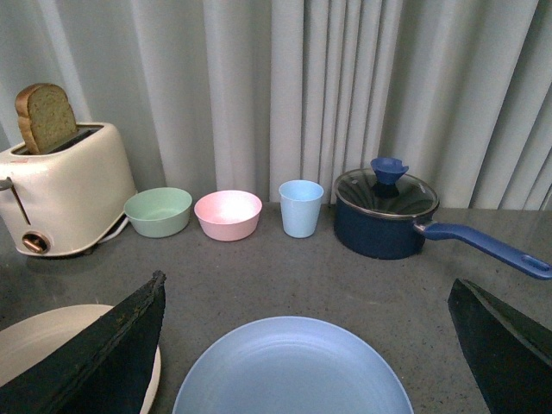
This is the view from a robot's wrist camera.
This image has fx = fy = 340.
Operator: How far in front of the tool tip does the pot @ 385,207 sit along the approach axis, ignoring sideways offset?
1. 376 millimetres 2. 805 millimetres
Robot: 1
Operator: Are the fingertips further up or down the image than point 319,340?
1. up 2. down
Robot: 1
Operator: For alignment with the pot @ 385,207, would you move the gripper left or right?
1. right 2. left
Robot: 1
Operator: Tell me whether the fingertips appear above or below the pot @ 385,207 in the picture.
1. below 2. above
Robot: 1
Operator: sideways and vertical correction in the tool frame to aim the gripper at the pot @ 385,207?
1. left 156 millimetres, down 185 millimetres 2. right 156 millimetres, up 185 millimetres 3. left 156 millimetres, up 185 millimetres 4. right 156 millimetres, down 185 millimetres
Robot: 4
